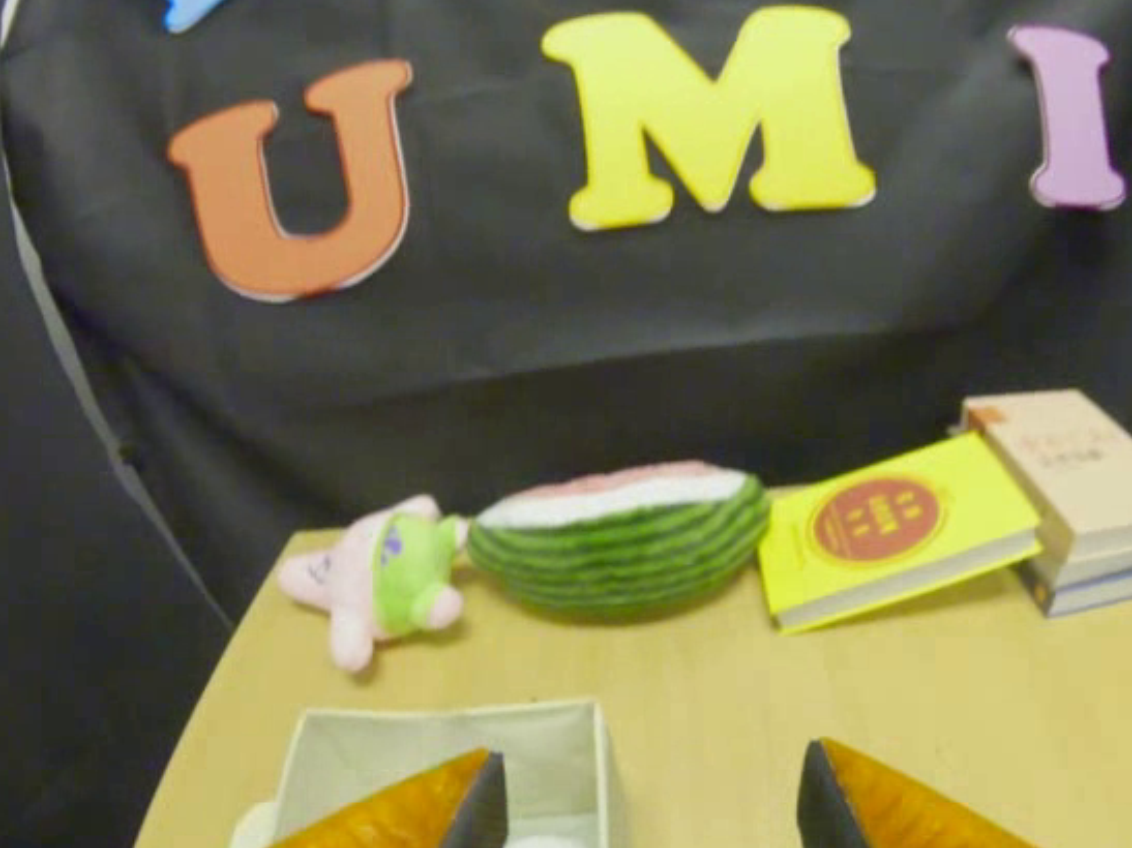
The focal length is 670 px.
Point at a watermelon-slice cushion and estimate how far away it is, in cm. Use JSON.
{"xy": [621, 536], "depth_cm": 58.3}
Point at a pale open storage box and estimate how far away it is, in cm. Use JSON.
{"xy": [555, 737], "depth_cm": 36.7}
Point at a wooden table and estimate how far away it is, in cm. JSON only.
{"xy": [1073, 737], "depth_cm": 45.9}
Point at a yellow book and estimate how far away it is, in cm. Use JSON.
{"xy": [897, 526], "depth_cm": 63.4}
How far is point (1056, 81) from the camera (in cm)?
58.2
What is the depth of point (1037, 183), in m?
0.671
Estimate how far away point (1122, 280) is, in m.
0.748
